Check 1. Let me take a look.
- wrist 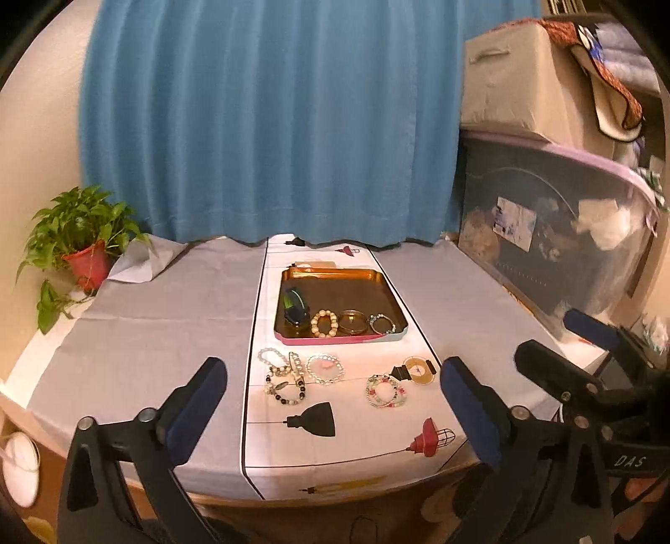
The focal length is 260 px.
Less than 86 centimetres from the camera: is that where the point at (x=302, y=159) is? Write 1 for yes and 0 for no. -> 1
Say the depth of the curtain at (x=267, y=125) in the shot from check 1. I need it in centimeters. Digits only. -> 61.9
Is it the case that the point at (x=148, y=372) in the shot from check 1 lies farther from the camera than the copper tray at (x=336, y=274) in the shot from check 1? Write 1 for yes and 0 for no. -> 0
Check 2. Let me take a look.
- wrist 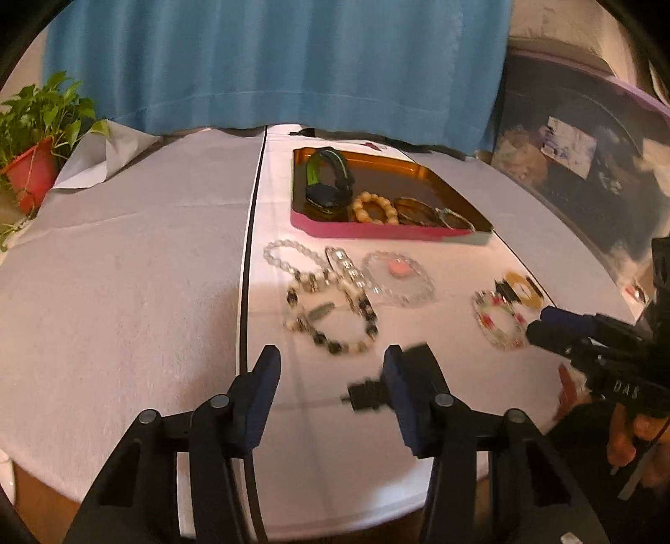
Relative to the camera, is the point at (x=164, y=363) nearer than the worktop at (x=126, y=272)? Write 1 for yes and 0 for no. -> 1
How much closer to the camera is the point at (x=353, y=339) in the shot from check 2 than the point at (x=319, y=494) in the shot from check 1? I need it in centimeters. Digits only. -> 15.0
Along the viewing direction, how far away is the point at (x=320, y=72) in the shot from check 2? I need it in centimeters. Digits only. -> 42.9
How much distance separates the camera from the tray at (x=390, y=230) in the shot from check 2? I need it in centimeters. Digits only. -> 24.5
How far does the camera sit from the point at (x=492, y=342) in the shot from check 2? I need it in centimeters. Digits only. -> 17.3
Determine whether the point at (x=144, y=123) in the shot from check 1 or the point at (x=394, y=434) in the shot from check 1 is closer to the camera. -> point at (x=394, y=434) in the shot from check 1
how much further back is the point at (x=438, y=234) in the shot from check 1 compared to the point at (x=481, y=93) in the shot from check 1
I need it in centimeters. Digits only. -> 34.9
